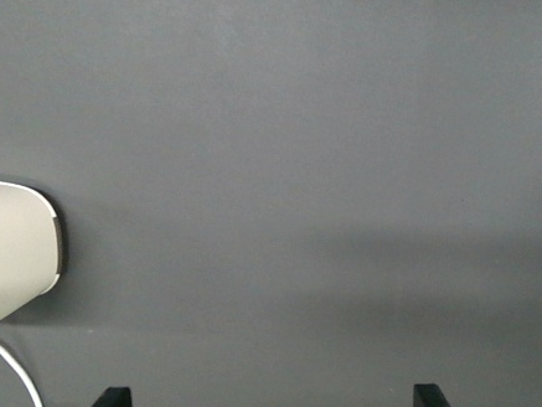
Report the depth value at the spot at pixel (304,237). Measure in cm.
56.0 centimetres
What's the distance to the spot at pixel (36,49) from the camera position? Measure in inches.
21.7 inches
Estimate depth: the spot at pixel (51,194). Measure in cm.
58.4 centimetres
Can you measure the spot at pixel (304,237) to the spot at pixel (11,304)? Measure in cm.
31.9 centimetres
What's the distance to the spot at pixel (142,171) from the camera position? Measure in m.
0.566 metres
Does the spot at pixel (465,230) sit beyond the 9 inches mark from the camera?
Yes
